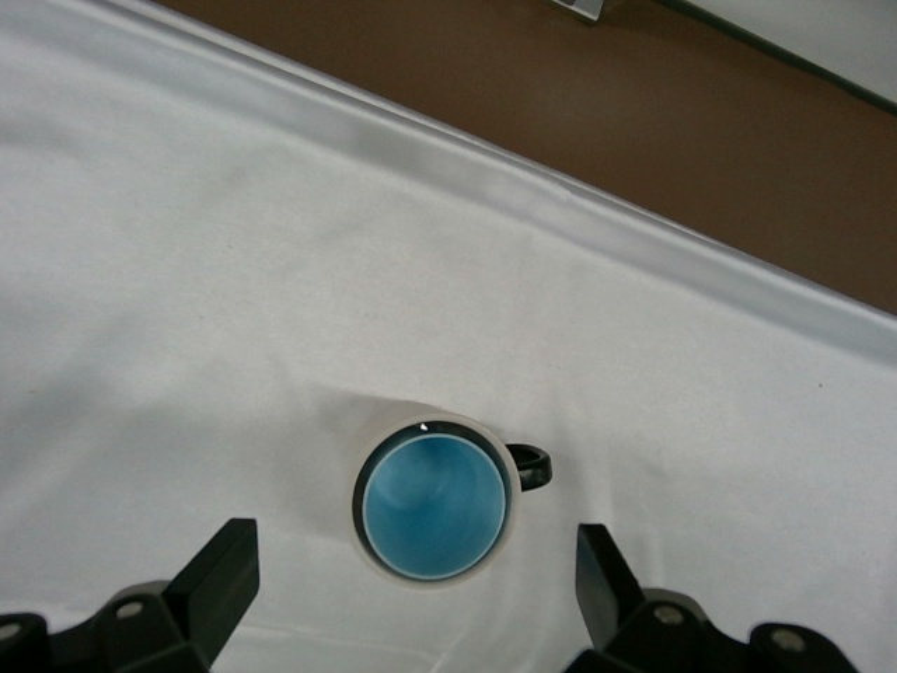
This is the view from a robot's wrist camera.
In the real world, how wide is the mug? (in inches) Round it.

3

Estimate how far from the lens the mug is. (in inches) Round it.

14

